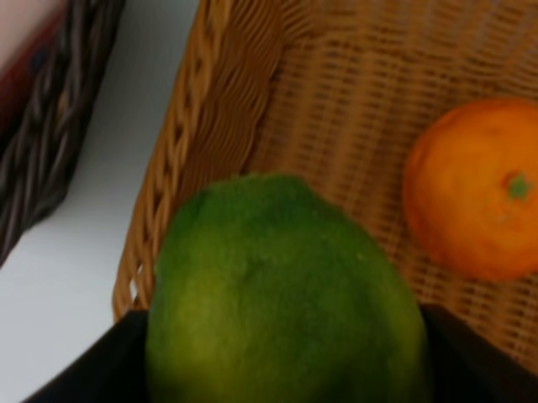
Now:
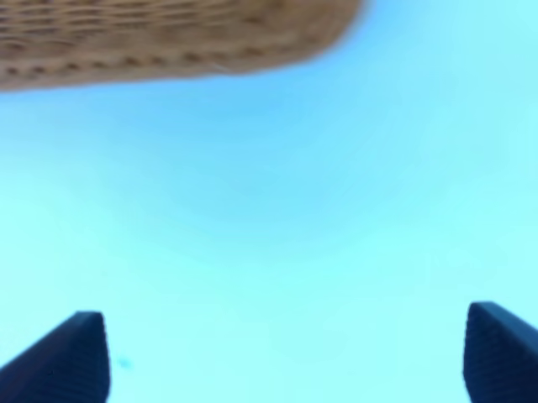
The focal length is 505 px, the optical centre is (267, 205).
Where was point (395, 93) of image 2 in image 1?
out of view
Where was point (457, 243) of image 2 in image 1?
out of view
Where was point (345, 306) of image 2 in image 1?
out of view
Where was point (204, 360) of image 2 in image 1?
out of view
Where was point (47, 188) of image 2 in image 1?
out of view
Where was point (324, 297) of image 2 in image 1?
out of view
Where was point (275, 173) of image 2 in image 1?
out of view
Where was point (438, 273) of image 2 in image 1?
out of view
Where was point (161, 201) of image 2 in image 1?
out of view
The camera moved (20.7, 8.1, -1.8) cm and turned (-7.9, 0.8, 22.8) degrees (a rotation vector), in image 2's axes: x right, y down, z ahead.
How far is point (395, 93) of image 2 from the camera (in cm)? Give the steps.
Same point in image 1: out of view, so can't triangulate
Depth ≈ 30.3 cm
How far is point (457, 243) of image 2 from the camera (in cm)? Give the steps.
Same point in image 1: out of view, so can't triangulate
Depth ≈ 30.9 cm
